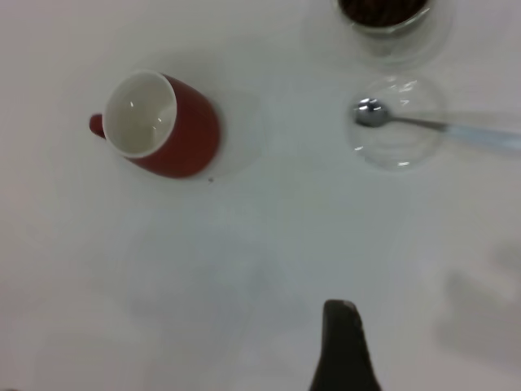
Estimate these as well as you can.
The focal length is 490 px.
[request] To push the red cup off the nearer of the photo's left and right edges, which side of it do I poke, left or right?
[reply] Right.
[request] To set a cup down right next to the red cup, which side of the image should it go on, left or right?
[reply] Left.
